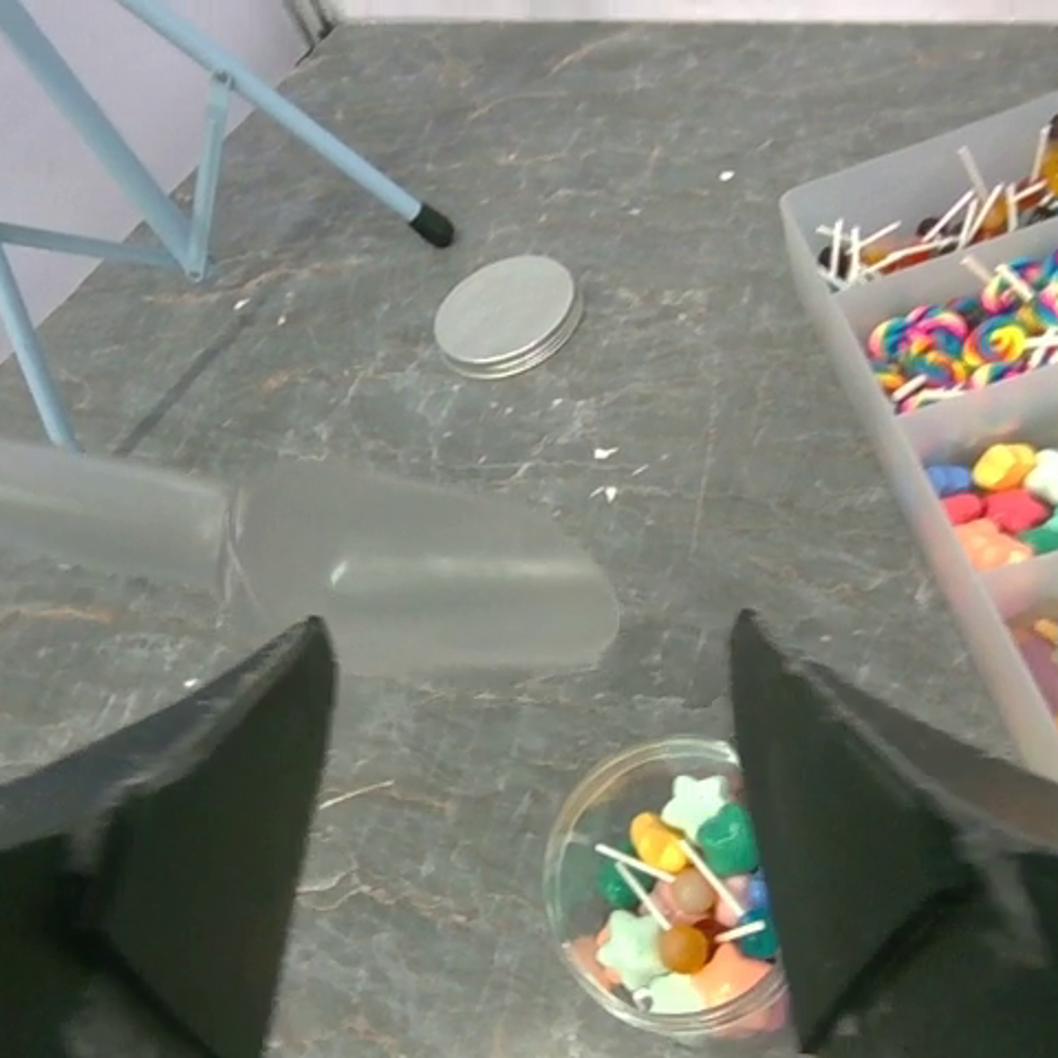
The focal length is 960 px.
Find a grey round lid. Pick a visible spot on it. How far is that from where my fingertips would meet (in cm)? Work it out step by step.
Where the fingertips would meet: pixel (529, 639), depth ≈ 15.0 cm
Grey round lid: pixel (508, 314), depth ≈ 52.0 cm
Ahead = object depth - fingertip depth = 52.0 - 15.0 = 37.0 cm
Right of the fingertips ≈ -1.6 cm
Down from the fingertips ≈ -13.6 cm
Total distance = √(ahead² + right² + down²) = √(37.0² + (-1.6)² + (-13.6)²) = 39.5 cm
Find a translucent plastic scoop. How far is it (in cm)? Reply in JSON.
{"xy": [126, 516], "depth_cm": 23.4}
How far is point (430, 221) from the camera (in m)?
0.58
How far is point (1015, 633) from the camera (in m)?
0.31
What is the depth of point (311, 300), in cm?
61.0
